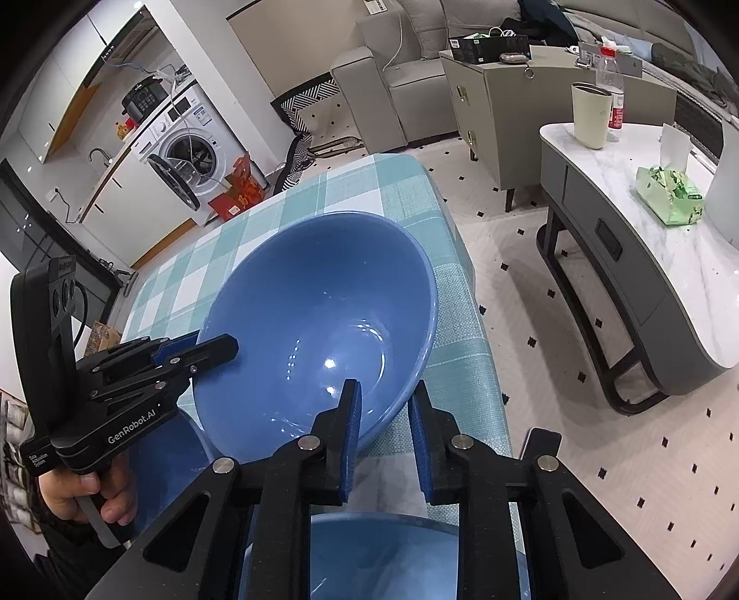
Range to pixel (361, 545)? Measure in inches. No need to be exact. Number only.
4
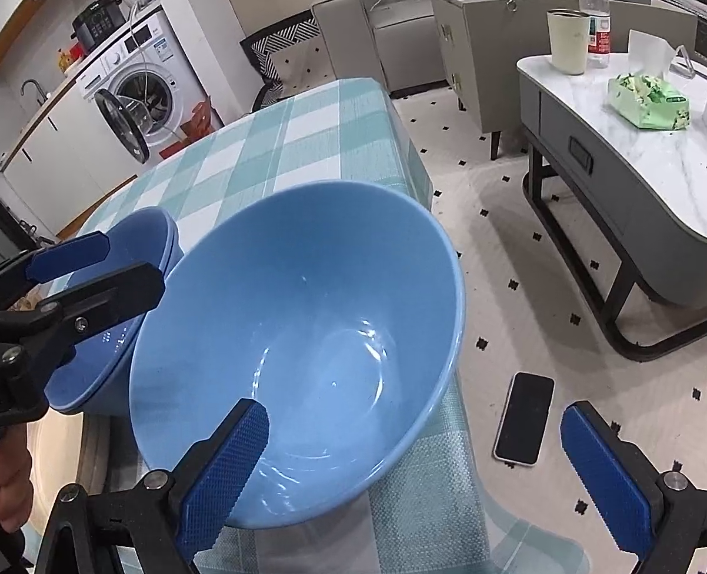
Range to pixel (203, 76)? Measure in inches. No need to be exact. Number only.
56
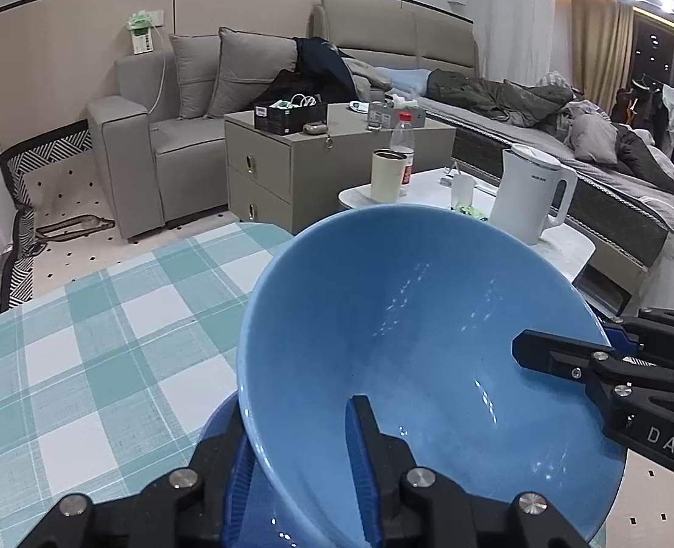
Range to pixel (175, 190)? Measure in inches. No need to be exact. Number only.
53
